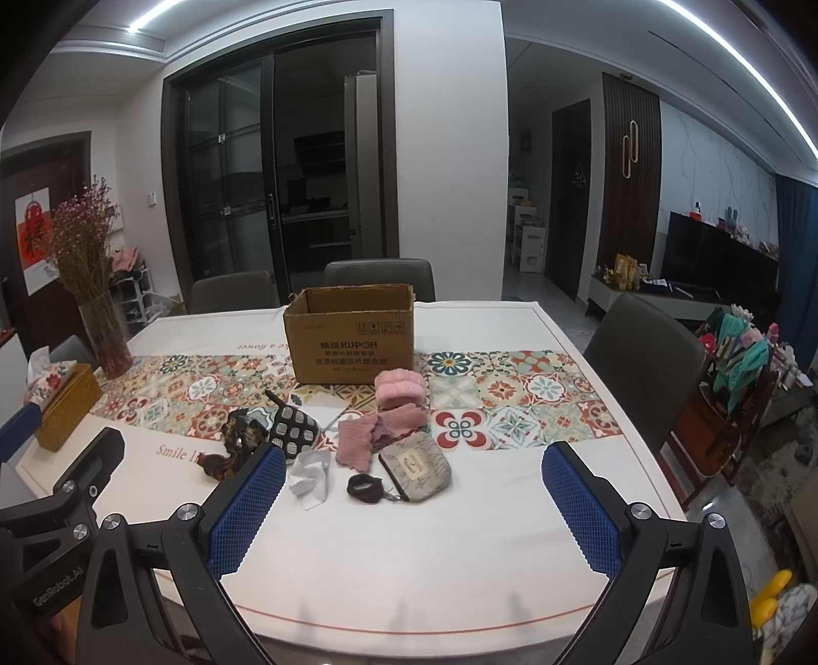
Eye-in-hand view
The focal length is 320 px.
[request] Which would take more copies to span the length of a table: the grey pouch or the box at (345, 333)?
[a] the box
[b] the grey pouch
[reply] [b] the grey pouch
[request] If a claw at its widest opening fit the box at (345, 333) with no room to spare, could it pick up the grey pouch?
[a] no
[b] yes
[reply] [b] yes
